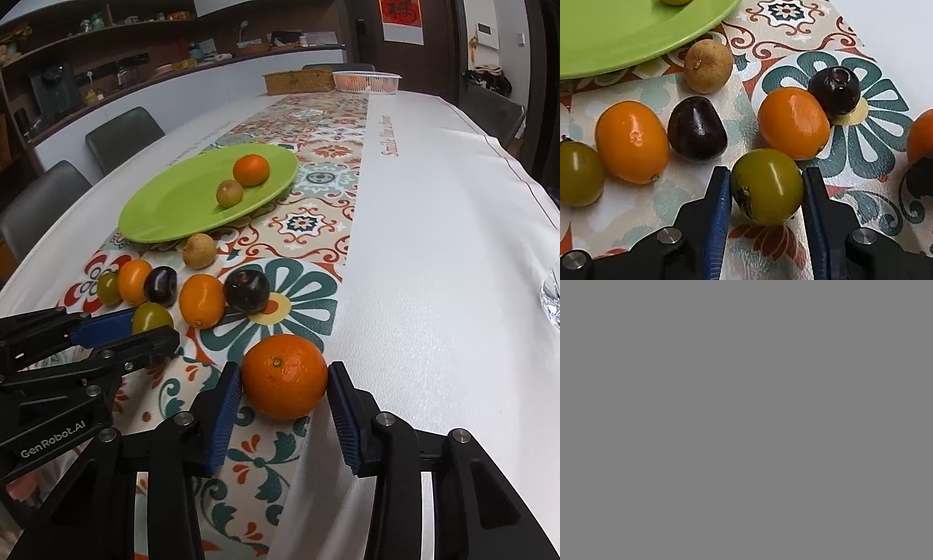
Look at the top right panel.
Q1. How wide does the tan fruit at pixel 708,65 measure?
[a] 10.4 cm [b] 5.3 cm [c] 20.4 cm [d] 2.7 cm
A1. d

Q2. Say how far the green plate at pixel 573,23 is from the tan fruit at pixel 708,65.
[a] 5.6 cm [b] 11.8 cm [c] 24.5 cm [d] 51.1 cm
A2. b

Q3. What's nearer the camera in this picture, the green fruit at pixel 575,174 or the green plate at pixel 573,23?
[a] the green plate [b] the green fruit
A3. b

